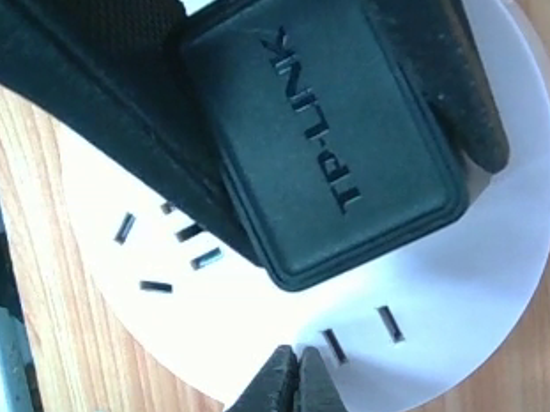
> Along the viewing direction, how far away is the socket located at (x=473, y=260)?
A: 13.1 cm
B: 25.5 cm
A
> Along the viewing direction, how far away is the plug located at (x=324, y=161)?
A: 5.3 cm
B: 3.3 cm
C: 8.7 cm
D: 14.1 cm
C
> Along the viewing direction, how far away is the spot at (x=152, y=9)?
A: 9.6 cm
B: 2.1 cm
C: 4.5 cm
A
